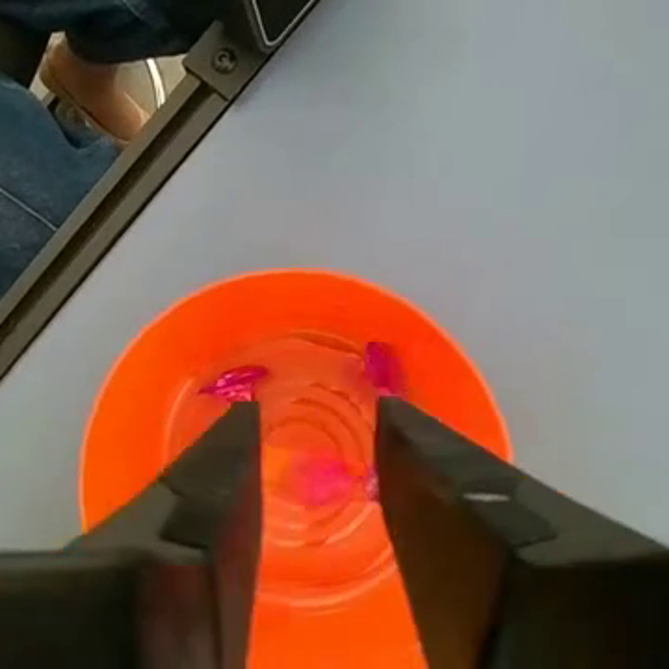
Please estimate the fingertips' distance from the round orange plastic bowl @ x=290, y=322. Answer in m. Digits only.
0.085
